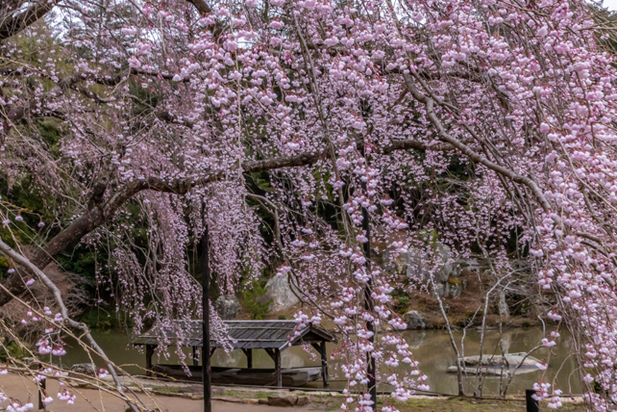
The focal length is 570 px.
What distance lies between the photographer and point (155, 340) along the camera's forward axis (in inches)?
303

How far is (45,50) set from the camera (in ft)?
19.2

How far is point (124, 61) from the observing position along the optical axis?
4.77 m

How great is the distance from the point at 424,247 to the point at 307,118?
5699mm

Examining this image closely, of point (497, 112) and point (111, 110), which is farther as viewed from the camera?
point (111, 110)

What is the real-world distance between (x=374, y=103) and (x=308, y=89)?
847 mm

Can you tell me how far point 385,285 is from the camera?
275 centimetres

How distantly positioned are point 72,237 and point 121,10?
71.3 inches

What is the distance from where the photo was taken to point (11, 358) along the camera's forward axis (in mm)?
1585

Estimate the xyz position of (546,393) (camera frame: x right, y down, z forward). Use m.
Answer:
(0.91, 0.72, 2.21)

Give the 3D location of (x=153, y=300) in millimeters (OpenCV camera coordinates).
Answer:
(-1483, 903, 5352)

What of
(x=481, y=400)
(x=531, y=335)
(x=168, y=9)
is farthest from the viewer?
(x=531, y=335)

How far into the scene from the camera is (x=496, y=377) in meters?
9.70

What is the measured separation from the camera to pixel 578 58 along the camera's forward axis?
202cm

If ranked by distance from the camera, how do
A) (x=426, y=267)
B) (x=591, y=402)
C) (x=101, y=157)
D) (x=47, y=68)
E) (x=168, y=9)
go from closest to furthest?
(x=591, y=402)
(x=168, y=9)
(x=101, y=157)
(x=47, y=68)
(x=426, y=267)

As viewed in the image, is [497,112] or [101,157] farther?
[101,157]

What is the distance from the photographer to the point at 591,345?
1.91 meters

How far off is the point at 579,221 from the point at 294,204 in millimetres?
4211

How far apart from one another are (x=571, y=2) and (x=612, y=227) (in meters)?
0.92

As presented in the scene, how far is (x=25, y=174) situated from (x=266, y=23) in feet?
12.0

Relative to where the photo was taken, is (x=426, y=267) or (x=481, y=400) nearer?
(x=481, y=400)

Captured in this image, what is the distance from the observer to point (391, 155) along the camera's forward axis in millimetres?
6086

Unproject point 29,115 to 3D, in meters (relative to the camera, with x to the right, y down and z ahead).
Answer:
(-2.28, -0.74, 4.61)
